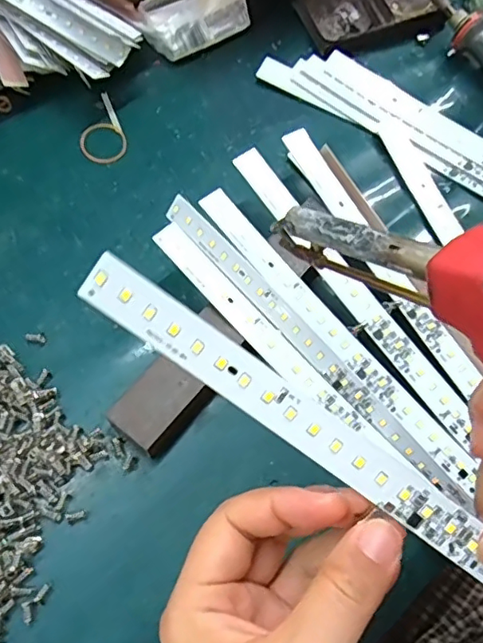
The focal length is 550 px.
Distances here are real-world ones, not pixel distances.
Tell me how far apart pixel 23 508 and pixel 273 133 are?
0.303 meters

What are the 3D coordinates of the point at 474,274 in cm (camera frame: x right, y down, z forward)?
(6.9, -1.4, 16.8)

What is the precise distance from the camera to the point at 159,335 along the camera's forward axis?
0.624 feet

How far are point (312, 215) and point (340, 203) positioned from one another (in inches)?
4.98

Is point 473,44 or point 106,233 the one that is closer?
point 106,233

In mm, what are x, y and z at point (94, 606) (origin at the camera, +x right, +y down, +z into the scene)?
(-74, 144, 267)

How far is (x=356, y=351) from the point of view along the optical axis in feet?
1.052

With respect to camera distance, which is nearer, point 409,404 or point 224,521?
point 224,521

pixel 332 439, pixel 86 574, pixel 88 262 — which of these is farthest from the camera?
pixel 88 262

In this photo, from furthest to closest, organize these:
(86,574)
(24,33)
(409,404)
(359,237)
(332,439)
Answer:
1. (24,33)
2. (409,404)
3. (86,574)
4. (359,237)
5. (332,439)

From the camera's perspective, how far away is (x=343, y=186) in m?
0.367

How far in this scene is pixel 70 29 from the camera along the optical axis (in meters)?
0.398

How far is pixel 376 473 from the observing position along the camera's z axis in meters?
0.194

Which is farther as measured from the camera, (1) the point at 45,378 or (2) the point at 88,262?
(2) the point at 88,262

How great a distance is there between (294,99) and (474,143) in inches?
5.19

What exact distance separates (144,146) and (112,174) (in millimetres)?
33

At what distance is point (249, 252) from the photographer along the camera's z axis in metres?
0.339

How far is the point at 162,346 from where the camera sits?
0.625ft

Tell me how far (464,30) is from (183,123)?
220 millimetres

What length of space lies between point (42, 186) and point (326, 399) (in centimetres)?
24.1

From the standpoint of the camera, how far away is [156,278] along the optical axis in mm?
356

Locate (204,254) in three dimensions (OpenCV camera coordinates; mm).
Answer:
(-22, -39, 330)

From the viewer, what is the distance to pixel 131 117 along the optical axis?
0.418 m
